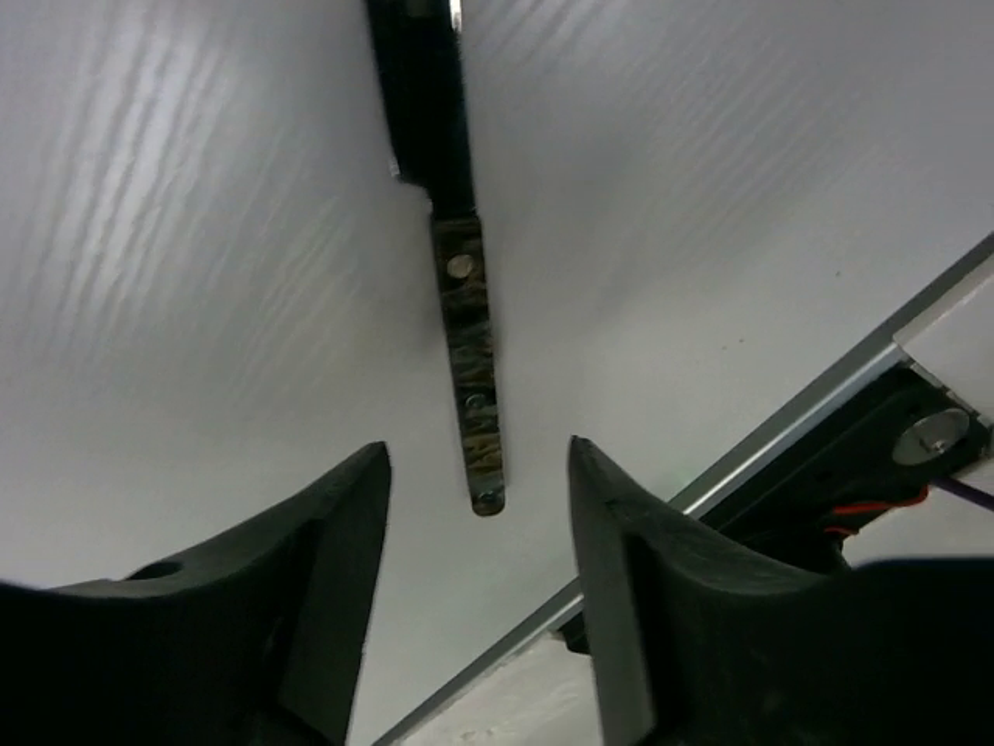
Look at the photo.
side offset from the jaws to the metal rail seen at (870,373): 14 centimetres right.
remaining stroke from the gripper tips to the knife handle seen at (471,358): 3 centimetres.
TCP to the metal rail seen at (870,373) along tool axis: 6 centimetres.
